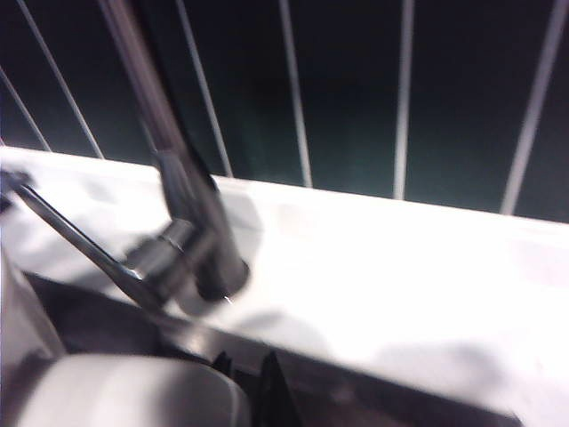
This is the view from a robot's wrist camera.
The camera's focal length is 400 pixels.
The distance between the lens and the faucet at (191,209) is 0.29m.
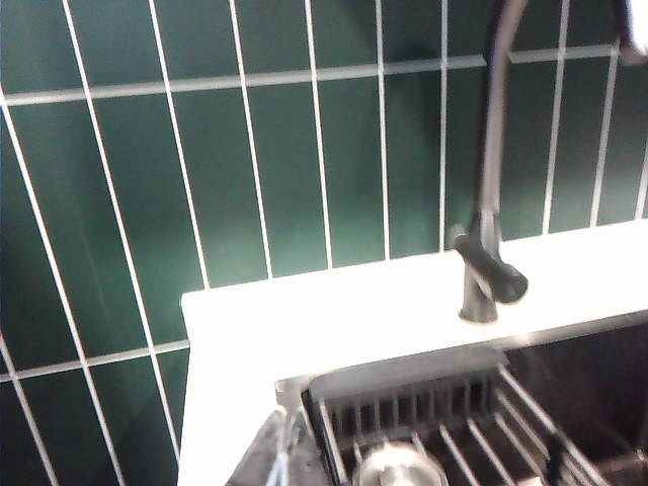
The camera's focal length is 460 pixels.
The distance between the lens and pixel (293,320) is 0.59m.
